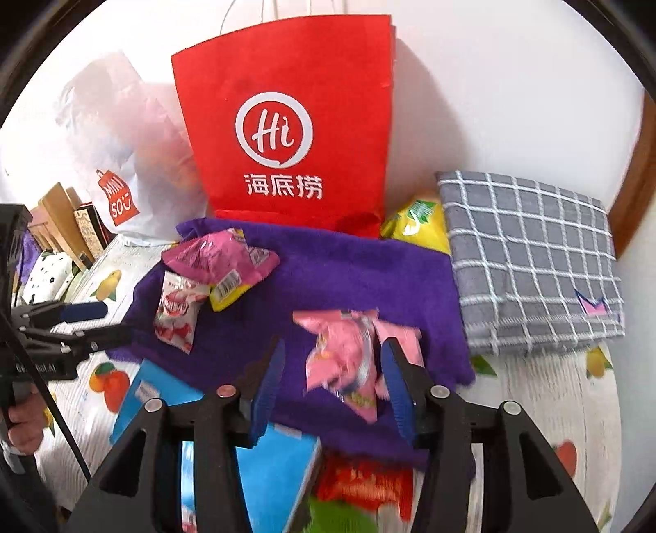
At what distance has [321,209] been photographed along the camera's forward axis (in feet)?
0.91

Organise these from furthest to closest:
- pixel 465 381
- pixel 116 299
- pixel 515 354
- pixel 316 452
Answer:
pixel 116 299 → pixel 515 354 → pixel 465 381 → pixel 316 452

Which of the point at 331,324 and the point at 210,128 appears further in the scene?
the point at 210,128

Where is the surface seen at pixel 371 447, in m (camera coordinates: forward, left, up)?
(0.144, -0.026, -0.115)

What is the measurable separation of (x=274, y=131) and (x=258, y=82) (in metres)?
0.05

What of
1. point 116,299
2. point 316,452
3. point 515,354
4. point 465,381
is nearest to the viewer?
point 316,452

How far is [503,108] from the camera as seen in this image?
0.22 meters

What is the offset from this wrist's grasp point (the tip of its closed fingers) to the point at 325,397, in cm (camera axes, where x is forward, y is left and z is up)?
(6.5, 0.8, -6.2)

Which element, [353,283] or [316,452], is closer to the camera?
[316,452]

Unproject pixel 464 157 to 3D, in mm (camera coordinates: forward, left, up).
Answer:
(290, -184, 171)

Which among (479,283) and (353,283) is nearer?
(479,283)

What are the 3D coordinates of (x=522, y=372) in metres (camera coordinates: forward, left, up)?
(0.200, -0.202, -0.099)

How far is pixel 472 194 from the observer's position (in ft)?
0.88

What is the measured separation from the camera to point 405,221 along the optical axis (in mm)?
287

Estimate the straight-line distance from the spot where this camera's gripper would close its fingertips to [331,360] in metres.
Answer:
0.06

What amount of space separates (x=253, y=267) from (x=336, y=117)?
6.93 inches

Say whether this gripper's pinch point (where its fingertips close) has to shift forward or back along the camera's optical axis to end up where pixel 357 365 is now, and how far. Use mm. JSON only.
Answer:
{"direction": "forward", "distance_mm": 44}

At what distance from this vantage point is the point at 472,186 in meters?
0.27

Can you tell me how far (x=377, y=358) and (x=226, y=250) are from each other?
0.18m

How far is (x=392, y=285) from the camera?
27.2 cm

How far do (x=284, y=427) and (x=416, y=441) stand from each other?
0.11 meters

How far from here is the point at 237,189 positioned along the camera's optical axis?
278 mm

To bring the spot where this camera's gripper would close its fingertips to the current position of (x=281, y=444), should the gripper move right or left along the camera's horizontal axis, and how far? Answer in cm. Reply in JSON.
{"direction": "left", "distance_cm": 3.2}

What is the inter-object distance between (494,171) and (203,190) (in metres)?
0.42

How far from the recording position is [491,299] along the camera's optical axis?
215mm

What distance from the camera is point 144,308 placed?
229 millimetres

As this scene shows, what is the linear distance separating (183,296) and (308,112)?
0.22 meters
